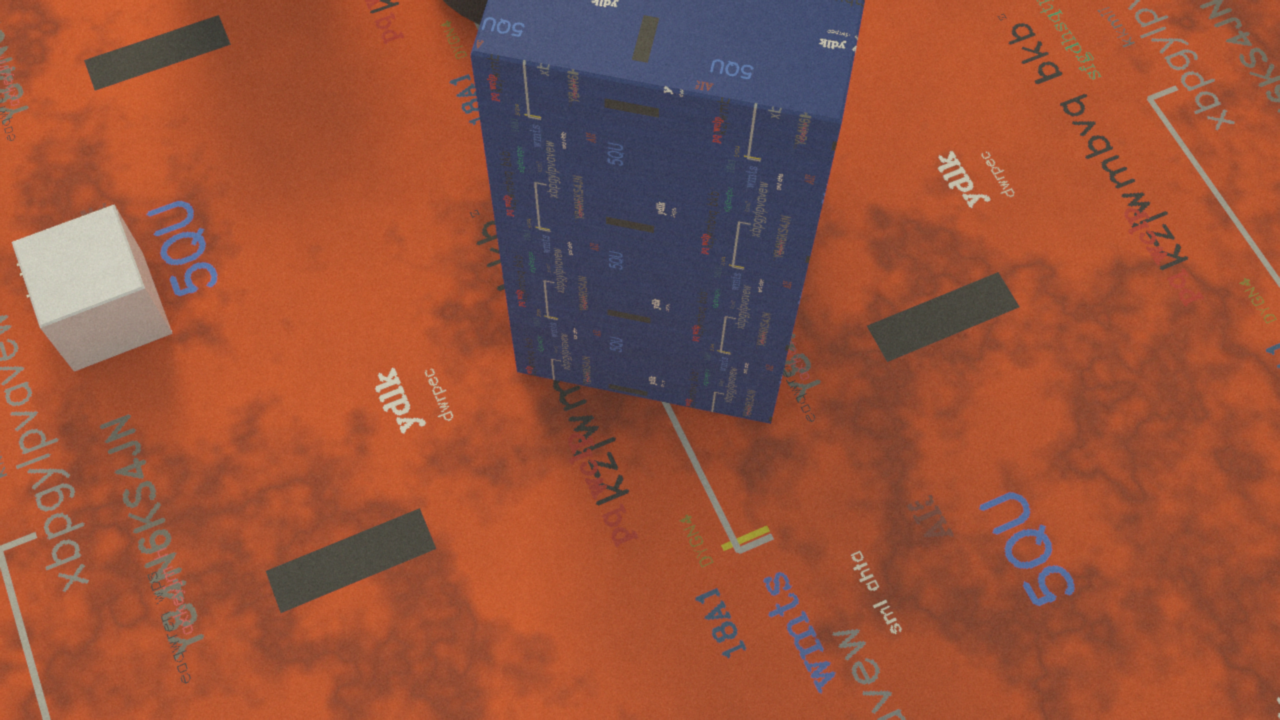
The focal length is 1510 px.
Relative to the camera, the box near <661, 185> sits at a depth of 39.9 centimetres.
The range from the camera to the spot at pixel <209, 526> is 50.6 centimetres.
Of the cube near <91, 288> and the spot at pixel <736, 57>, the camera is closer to the spot at pixel <736, 57>.
